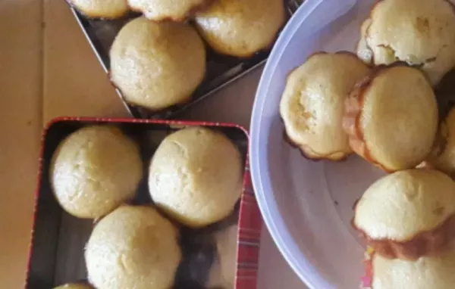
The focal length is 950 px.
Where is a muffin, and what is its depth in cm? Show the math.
Position in the image: (320, 104)
Endpoints: (309, 157), (331, 54)
Apparent size = √((331 − 309)² + (157 − 54)²) = 105 px
Actual size ≈ 7.0 cm
Distance from the camera = focal length × actual size ÷ apparent size = 950 × 7.0 ÷ 105 = 63.3 cm
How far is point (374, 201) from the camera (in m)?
0.582
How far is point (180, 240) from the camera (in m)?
0.657
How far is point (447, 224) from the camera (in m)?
0.563
